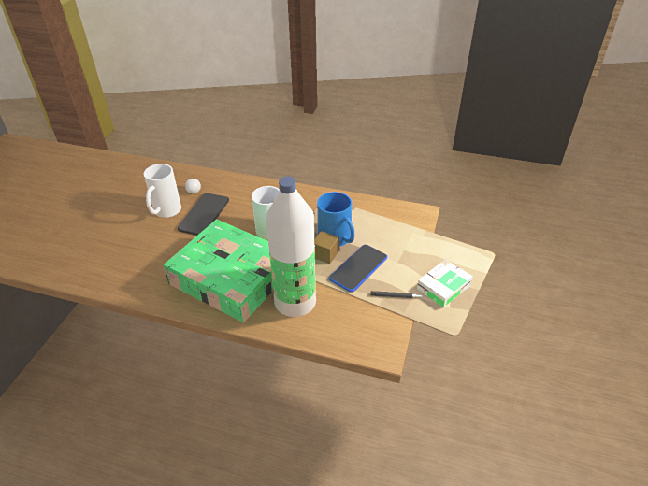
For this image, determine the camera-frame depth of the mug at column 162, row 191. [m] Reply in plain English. Measured from the camera, the mug at column 162, row 191 is 1.32 m away.
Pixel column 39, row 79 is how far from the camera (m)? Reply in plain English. From the lens, pixel column 39, row 79 is about 2.15 m away.
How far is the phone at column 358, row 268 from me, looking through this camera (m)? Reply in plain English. The z-distance from the camera to the phone at column 358, row 268 is 1.22 m.
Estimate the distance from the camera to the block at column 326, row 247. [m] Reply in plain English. The camera sees the block at column 326, row 247 at a depth of 1.21 m.
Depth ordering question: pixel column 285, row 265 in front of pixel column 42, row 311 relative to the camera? yes
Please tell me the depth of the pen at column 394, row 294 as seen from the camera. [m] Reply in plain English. The camera sees the pen at column 394, row 294 at a depth of 1.16 m.
